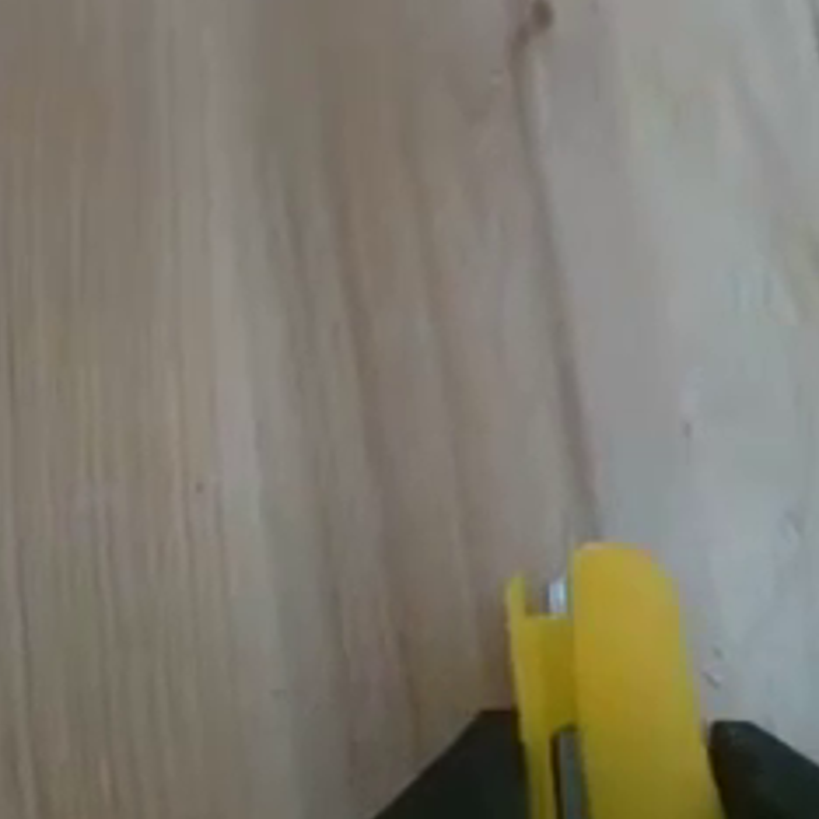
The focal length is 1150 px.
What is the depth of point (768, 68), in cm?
12.4
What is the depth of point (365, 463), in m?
0.117
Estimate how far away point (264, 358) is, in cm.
11.9
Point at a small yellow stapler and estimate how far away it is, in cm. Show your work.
Location: (617, 775)
Edge pixels: (527, 785), (712, 771)
Size in pixels = √((712 − 527)² + (785 − 771)²) = 186 px
Physical size ≈ 1.5 cm
Distance from the camera = focal length × physical size ÷ size in pixels = 1150 × 1.5 ÷ 186 = 9.3 cm
